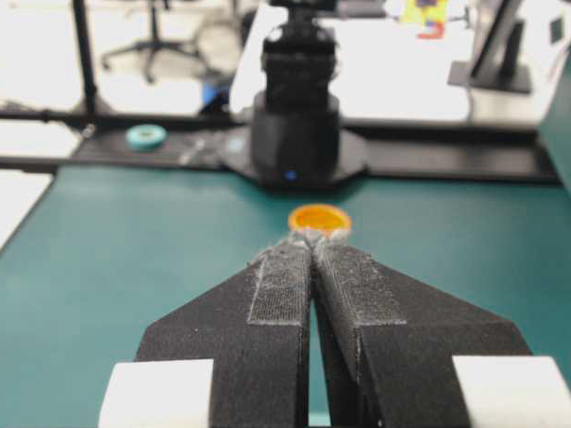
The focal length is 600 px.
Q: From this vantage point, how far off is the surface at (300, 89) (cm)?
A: 72.9
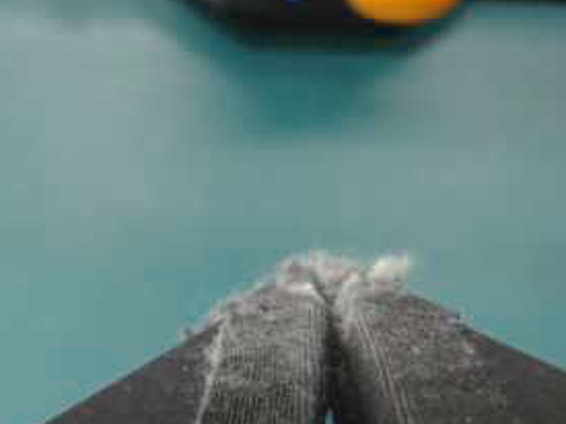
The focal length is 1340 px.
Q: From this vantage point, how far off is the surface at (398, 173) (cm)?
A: 63.8
